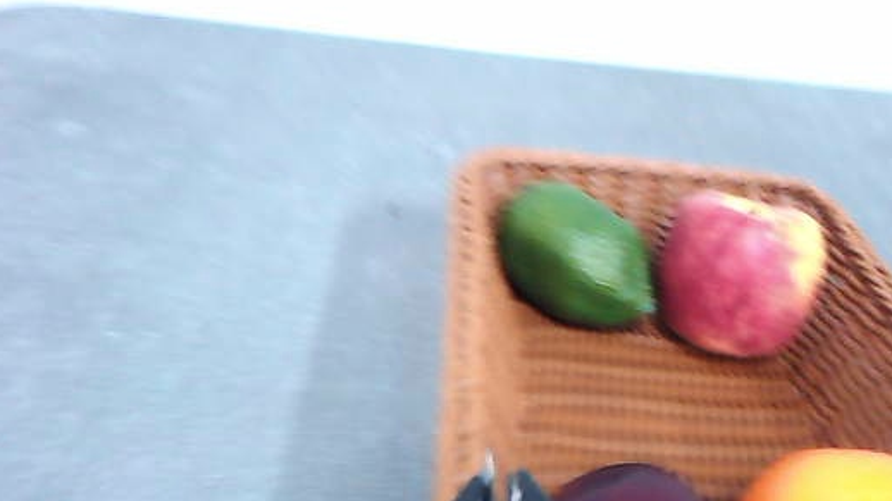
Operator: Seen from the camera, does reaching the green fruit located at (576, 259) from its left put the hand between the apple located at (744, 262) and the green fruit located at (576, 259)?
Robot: no
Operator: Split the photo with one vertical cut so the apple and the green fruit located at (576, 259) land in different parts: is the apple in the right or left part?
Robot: right
